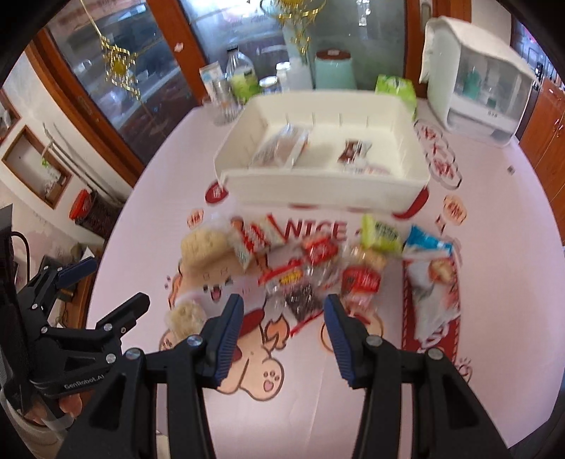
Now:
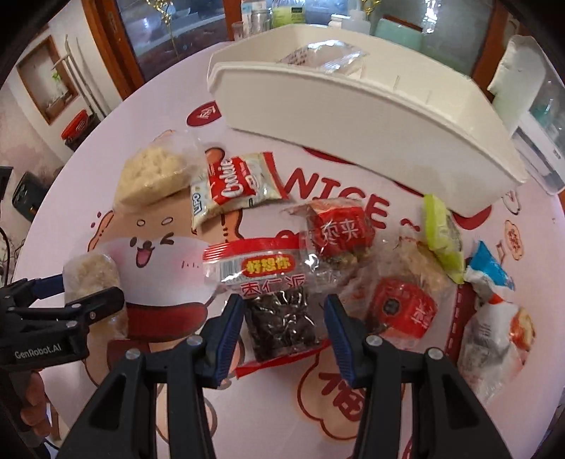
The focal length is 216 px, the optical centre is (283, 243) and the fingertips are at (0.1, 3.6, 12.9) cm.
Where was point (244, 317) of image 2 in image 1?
[284, 305]
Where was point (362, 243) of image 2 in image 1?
[330, 255]
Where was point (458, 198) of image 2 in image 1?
[392, 205]
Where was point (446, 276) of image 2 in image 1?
[385, 257]
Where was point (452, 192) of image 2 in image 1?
[385, 204]
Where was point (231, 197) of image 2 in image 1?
[259, 250]
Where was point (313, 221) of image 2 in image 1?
[304, 250]
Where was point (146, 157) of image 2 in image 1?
[197, 238]
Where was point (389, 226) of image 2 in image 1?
[348, 237]
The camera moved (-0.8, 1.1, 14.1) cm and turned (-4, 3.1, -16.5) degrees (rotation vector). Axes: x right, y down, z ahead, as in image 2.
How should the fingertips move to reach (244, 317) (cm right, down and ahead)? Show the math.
Match in image 1: (284, 305)
Lens distortion: small
Without the rotation = (284, 305) rotated by (4, -3.1, 16.5) degrees = (257, 285)
Shift in y = 285 - 317 = -32 px
Pixels from centre = 285 - 243 = 42 px
Depth = (focal length × move down - pixels from centre × move ahead) / shift = (216 × 1.1 - 42 × 14.1) / (-32) = (237.6 - 592.2) / (-32) = -354.6 / (-32) = 11.1 cm
Right of the camera ≈ -2.1 cm
Down from the camera ≈ 4.0 cm
Offset = (right, down, depth) - fingertips = (-2.1, 4.0, 11.1) - (0.1, 3.6, 12.9) = (-2.2, 0.4, -1.8) cm
Between the fingers? maybe
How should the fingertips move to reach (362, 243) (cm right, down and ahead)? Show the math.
Match in image 1: (330, 255)
Lens distortion: small
Without the rotation = (330, 255) rotated by (4, -3.1, 16.5) degrees = (315, 251)
Shift in x = 315 - 362 = -47 px
Pixels from centre = 315 - 283 = 32 px
Depth = (focal length × move right - pixels from centre × move ahead) / shift = (216 × (-0.8) - 32 × 14.1) / (-47) = (-172.8 - 451.2) / (-47) = -624 / (-47) = 13.3 cm
Right of the camera ≈ 5.1 cm
Down from the camera ≈ 0.0 cm
Offset = (right, down, depth) - fingertips = (5.1, 0.0, 13.3) - (0.1, 3.6, 12.9) = (5.0, -3.6, 0.4) cm
Between the fingers? no
